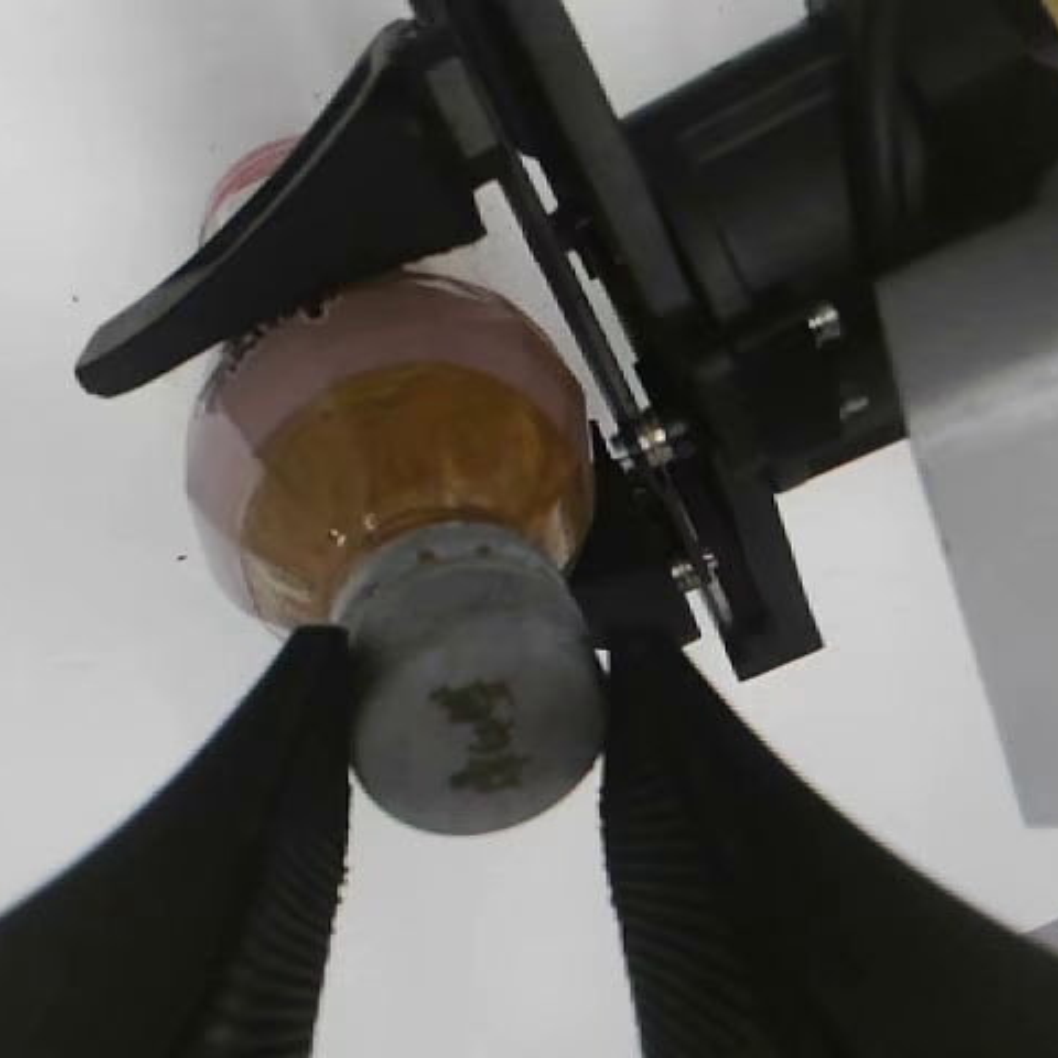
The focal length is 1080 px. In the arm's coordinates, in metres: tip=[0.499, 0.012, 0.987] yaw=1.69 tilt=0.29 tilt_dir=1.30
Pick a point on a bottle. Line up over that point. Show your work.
Bottle: at (391, 450)
Going straight down, the gripper lands at: (482, 715)
Gap right in the picture ≈ -0.003 m
Gap up in the picture ≈ 0.018 m
Picture right, in the arm's axes = (cos(yaw), sin(yaw)) = (cos(1.69), sin(1.69)) = (-0.119, 0.993)
Picture up, in the arm's axes = (-sin(yaw), cos(yaw)) = (-0.993, -0.119)
Move = gap right * picture right + gap up * picture up = -0.003 * (-0.119, 0.993) + 0.018 * (-0.993, -0.119) = (-0.018, -0.005) m
Goal = tip + move = (0.499, 0.012) + (-0.018, -0.005) = (0.481, 0.007) m
Length of the move = sqrt((-0.018)^2 + (-0.005)^2) = 0.019 m
Lined up before the move (within 0.02 m)? 0.019 < 0.02, so yes
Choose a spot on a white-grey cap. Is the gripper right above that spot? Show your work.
White-grey cap: at (479, 699)
Going straight down, the gripper lands at: (482, 715)
Gap right in the picture ≈ -0.003 m
Gap up in the picture ≈ 0.009 m
Picture right, in the arm's axes = (cos(yaw), sin(yaw)) = (cos(1.69), sin(1.69)) = (-0.119, 0.993)
Picture up, in the arm's axes = (-sin(yaw), cos(yaw)) = (-0.993, -0.119)
Move = gap right * picture right + gap up * picture up = -0.003 * (-0.119, 0.993) + 0.009 * (-0.993, -0.119) = (-0.009, -0.004) m
Goal = tip + move = (0.499, 0.012) + (-0.009, -0.004) = (0.490, 0.008) m
Length of the move = sqrt((-0.009)^2 + (-0.004)^2) = 0.010 m
Lined up (within 0.02 m)? 0.010 < 0.02, so yes
